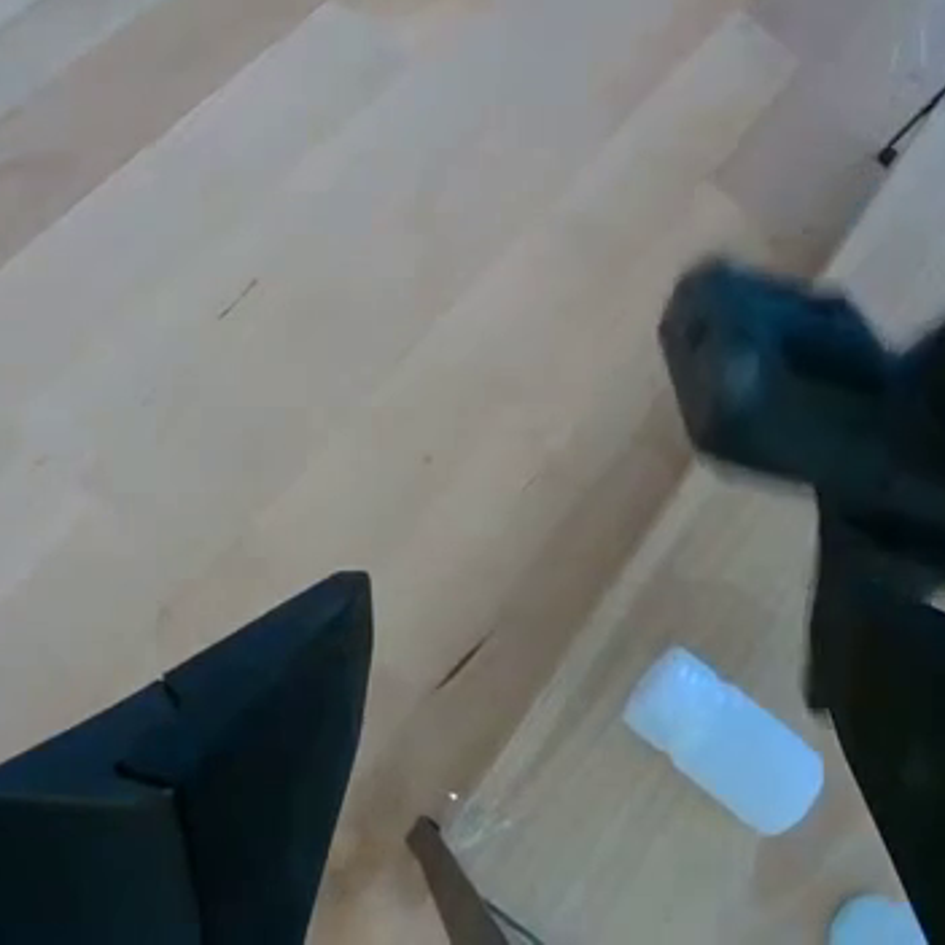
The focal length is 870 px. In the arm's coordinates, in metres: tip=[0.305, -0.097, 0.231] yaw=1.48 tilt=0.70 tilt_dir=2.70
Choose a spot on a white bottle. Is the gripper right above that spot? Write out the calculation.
White bottle: pixel (749, 760)
Where the gripper would land: (364, 698)
Gap right in the picture: about 0.118 m
Gap up in the picture: about -0.022 m
Picture right, in the arm's axes = (cos(yaw), sin(yaw)) = (cos(1.48), sin(1.48)) = (0.091, 0.996)
Picture up, in the arm's axes = (-sin(yaw), cos(yaw)) = (-0.996, 0.091)
Move = gap right * picture right + gap up * picture up = 0.118 * (0.091, 0.996) + (-0.022) * (-0.996, 0.091) = (0.033, 0.116) m
New position = tip + move = (0.305, -0.097) + (0.033, 0.116) = (0.338, 0.019) m
Distance to move = sqrt(0.033^2 + 0.116^2) = 0.121 m
Lined up (within 0.02 m)? 0.121 >= 0.02, so no
